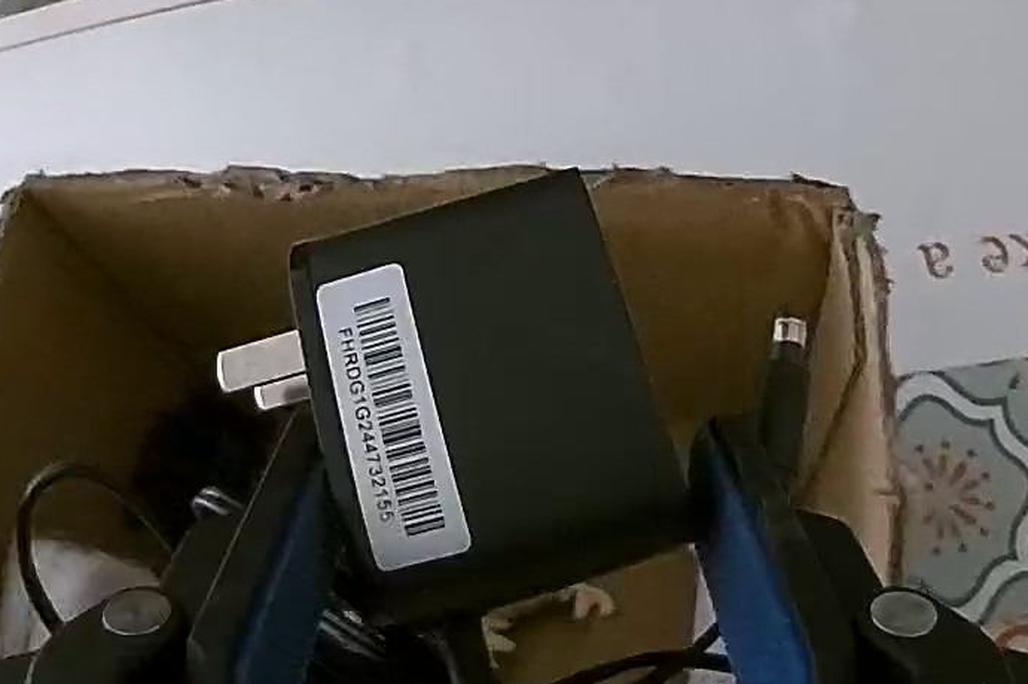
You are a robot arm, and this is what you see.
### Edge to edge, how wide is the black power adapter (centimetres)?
4.0 cm

